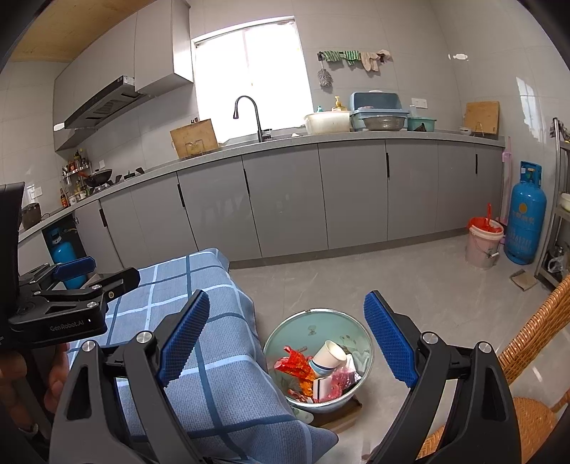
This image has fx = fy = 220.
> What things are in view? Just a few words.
Cabinets, faucet, window, cutting boards, basins, gas cylinders, red bucket, wicker chair, checked blue cloth, bin of rubbish
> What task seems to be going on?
No clear task is under way; the gripper is open and holding nothing, facing a round bin of rubbish.
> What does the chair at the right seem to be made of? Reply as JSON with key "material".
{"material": "wicker"}
> I'd like the distance from the camera to the grey cabinets near column 285, row 200. Use cm. Roughly is fine.
126
